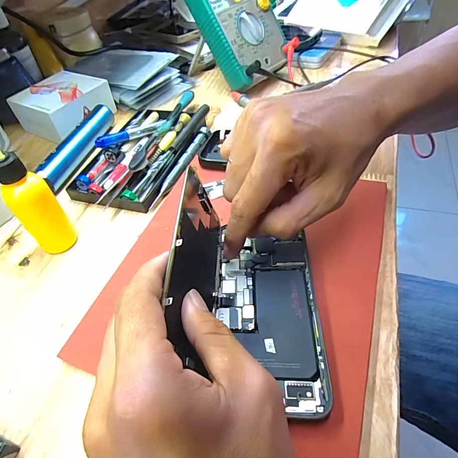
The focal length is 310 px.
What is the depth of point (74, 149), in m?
0.364
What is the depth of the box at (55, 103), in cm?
43.1
